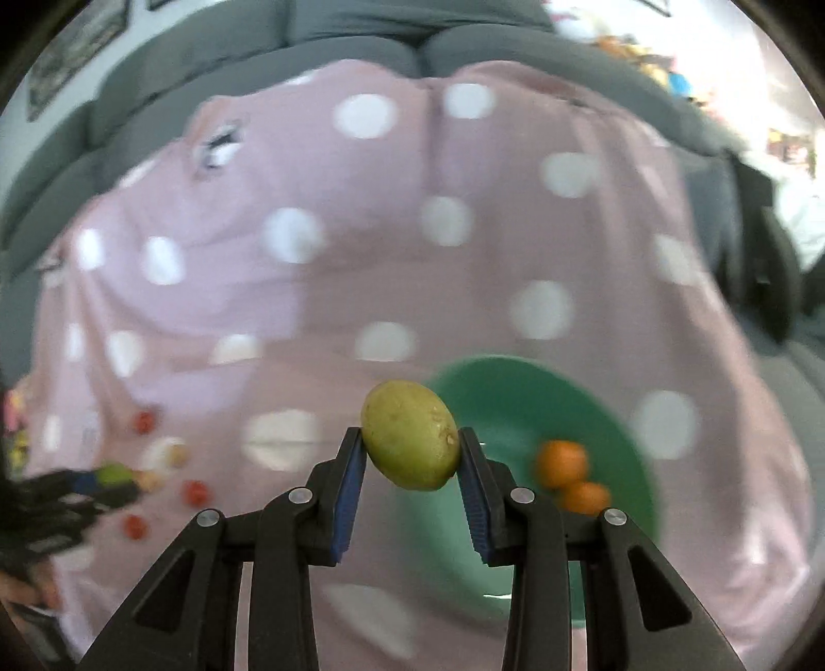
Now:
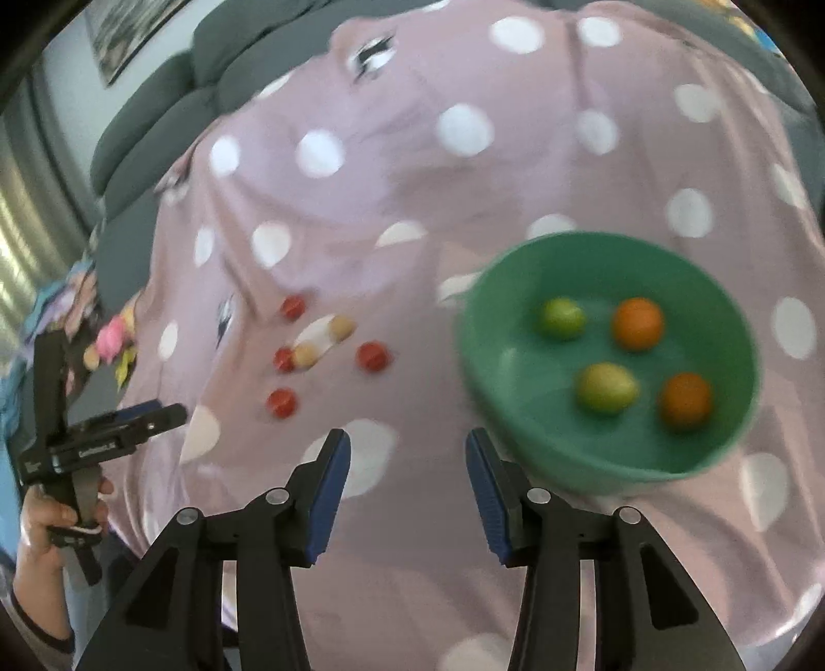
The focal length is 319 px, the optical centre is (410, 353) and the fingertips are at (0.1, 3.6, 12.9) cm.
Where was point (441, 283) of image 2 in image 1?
[253, 425]
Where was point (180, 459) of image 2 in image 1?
[71, 570]
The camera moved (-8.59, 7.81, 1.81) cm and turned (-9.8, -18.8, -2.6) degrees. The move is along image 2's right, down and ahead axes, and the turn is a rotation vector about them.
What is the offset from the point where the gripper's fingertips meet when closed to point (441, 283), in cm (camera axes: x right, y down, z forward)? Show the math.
Same point in image 1: (253, 425)
Lens distortion: too large to triangulate
Depth ≈ 29.4 cm
Right of the camera ≈ 2.9 cm
Down from the camera ≈ -6.6 cm
Offset = (right, down, depth) − fingertips = (2.9, -6.6, 29.4) − (0.1, 3.6, 12.9) = (2.8, -10.2, 16.5) cm
Between the fingers? no
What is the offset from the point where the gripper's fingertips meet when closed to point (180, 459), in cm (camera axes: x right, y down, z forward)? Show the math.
Same point in image 1: (71, 570)
Lens distortion: too large to triangulate
Depth ≈ 24.4 cm
Right of the camera ≈ -23.0 cm
Down from the camera ≈ 10.6 cm
Offset = (right, down, depth) − fingertips = (-23.0, 10.6, 24.4) − (0.1, 3.6, 12.9) = (-23.1, 7.0, 11.5) cm
Between the fingers? no
